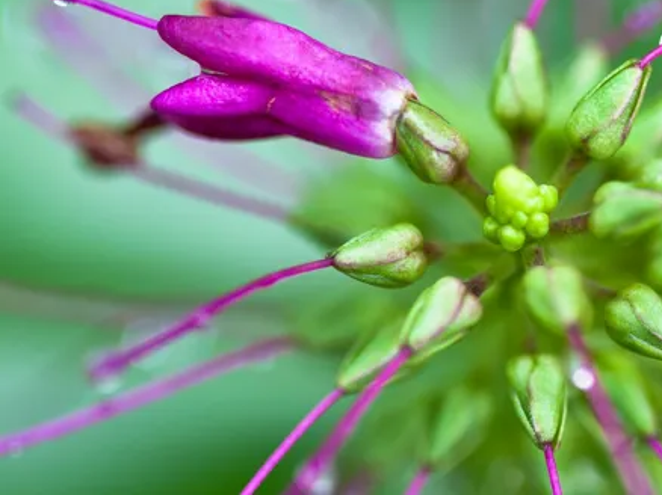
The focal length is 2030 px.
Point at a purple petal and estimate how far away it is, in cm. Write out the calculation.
Pixel: (275, 55)
Edge pixels: (157, 27), (411, 91)
Span in pixels = √((411 − 157)² + (91 − 27)²) = 262 px
True span ≈ 1.2 cm
Depth = focal length × true span / span in pixels = 2030 × 1.2 / 262 = 9.3 cm
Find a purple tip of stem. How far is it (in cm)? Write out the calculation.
Pixel: (195, 322)
Edge pixels: (92, 376), (331, 258)
Span in pixels = √((331 − 92)² + (376 − 258)²) = 267 px
True span ≈ 1.3 cm
Depth = focal length × true span / span in pixels = 2030 × 1.3 / 267 = 9.9 cm
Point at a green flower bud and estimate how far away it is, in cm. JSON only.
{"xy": [519, 83], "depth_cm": 9.8}
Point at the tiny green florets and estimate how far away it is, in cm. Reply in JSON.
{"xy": [517, 209], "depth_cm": 9.4}
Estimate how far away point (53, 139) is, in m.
0.131
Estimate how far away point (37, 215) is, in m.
0.130
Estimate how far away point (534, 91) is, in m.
0.098
